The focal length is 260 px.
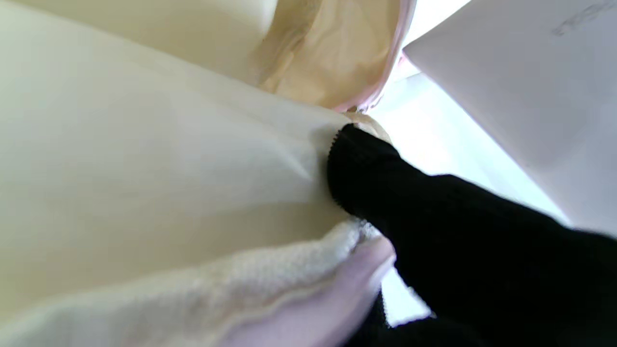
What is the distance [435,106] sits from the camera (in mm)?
607

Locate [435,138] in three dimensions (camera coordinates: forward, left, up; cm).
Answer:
(57.9, -30.5, 7.6)

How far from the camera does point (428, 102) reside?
60.5 cm

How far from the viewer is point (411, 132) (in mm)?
569

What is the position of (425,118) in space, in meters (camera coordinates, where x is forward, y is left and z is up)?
(0.590, -0.289, 0.123)

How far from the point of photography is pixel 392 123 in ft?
1.845

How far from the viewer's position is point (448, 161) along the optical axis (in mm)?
566

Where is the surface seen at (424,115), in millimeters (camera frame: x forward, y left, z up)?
(593, -288, 130)

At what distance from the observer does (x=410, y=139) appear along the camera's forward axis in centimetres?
56.3

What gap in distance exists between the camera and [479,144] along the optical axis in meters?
0.588

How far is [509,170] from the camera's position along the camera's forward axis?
0.568m

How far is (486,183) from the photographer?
557 millimetres
